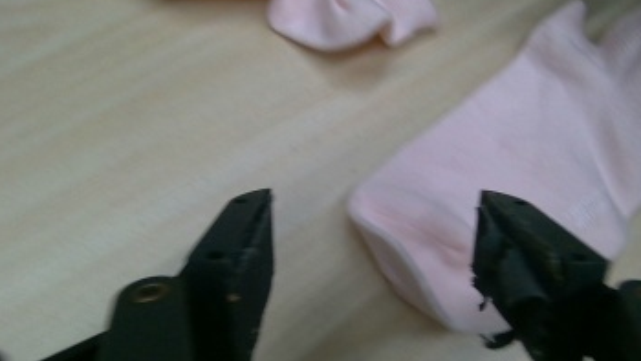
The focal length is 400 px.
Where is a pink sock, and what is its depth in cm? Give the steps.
Pixel: (555, 140)
Edge pixels: (496, 78), (627, 224)
Size in pixels = √((627 − 496)² + (224 − 78)²) = 196 px
Actual size ≈ 8.0 cm
Distance = focal length × actual size ÷ size in pixels = 400 × 8.0 ÷ 196 = 16.3 cm
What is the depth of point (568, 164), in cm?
16.3
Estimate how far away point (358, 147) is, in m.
0.156
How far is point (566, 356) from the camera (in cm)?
7.1
